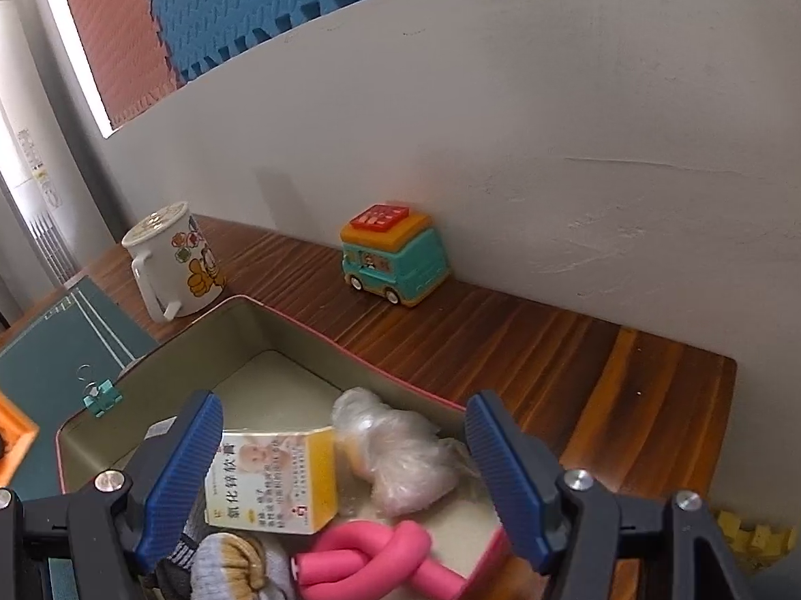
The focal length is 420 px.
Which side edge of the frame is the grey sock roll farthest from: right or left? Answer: right
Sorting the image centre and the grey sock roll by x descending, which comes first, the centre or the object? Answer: the centre
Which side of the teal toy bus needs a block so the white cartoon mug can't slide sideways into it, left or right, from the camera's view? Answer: left
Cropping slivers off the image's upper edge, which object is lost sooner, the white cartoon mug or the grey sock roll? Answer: the white cartoon mug
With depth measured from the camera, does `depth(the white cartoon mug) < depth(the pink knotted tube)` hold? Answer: no
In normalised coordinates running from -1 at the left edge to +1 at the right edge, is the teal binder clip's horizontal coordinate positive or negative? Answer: negative
